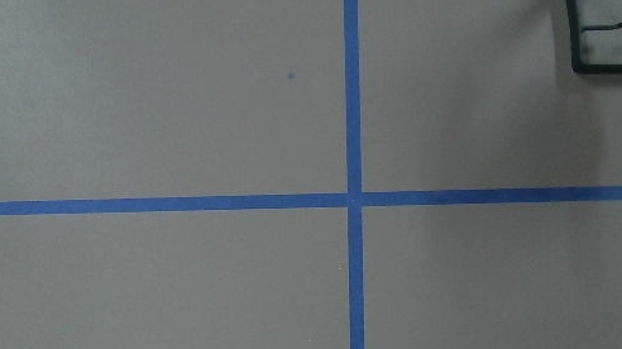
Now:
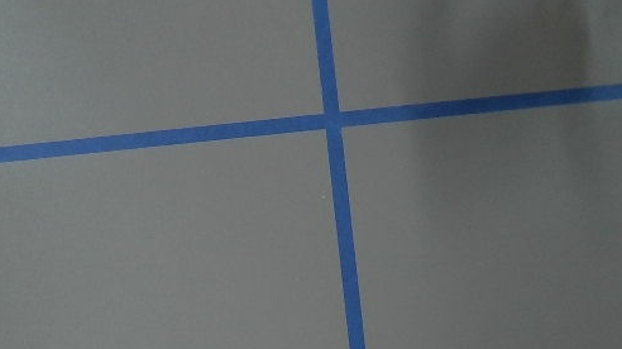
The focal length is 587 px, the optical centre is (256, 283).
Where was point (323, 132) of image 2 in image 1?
[345, 209]
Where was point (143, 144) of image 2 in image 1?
[184, 208]
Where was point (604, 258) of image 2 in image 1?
[599, 348]
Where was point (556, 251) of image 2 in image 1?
[553, 337]
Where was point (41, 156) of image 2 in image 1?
[96, 211]
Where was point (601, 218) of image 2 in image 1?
[599, 310]
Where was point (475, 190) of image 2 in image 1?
[482, 274]
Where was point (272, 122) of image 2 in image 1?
[300, 196]
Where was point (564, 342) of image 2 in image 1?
out of view
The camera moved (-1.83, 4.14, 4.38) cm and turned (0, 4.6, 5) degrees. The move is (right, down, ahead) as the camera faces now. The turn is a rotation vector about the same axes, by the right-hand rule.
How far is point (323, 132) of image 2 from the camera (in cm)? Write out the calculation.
Same point in image 1: (345, 209)
Lens distortion: small
Without the rotation = (345, 209) rotated by (0, -4.6, -5) degrees = (291, 204)
Disparity in y = 204 - 132 = 72 px
Pixels from centre = 204 - 283 = -79 px
Depth = (focal length · move down - pixels from centre · move ahead) / disparity = (587 · 4.14 - (-79) · 4.38) / 72 = (2430.18 - (-346.02)) / 72 = 2776.2 / 72 = 38.6 cm
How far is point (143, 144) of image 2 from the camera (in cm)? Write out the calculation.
Same point in image 1: (184, 208)
Lens distortion: small
Without the rotation = (184, 208) rotated by (0, -4.6, -5) degrees = (129, 216)
Disparity in y = 216 - 144 = 72 px
Pixels from centre = 216 - 283 = -67 px
Depth = (focal length · move down - pixels from centre · move ahead) / disparity = (587 · 4.14 - (-67) · 4.38) / 72 = (2430.18 - (-293.46)) / 72 = 2723.64 / 72 = 37.8 cm
